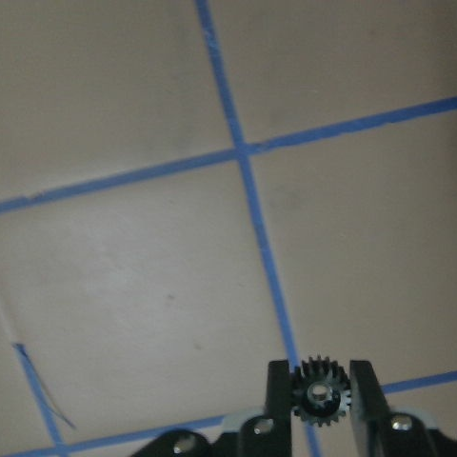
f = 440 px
To pick up the gear, how wide is it across in millimetres? -> 18
